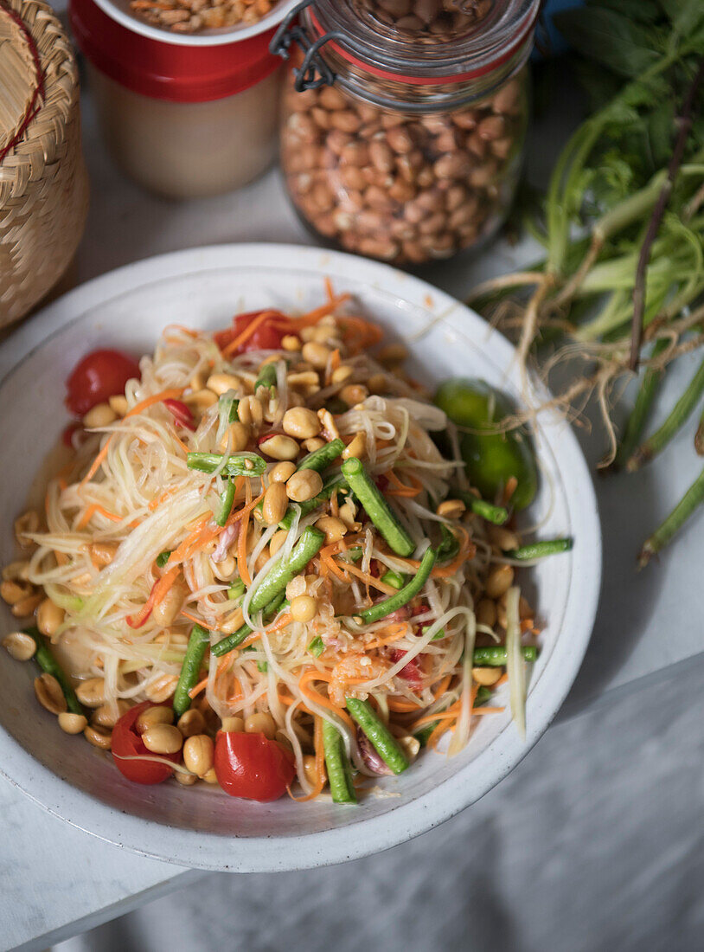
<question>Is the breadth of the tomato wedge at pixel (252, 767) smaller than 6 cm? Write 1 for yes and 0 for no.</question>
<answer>1</answer>
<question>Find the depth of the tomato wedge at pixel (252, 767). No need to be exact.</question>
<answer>Approx. 48 cm.</answer>
